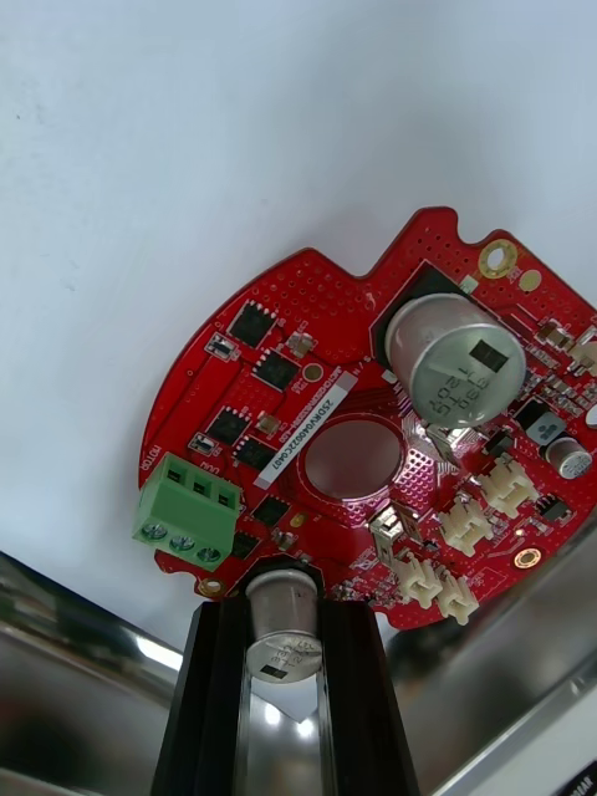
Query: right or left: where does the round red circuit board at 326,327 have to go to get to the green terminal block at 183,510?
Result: left
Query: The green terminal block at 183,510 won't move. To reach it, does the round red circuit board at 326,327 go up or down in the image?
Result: down
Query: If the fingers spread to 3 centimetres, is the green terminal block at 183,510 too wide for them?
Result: no
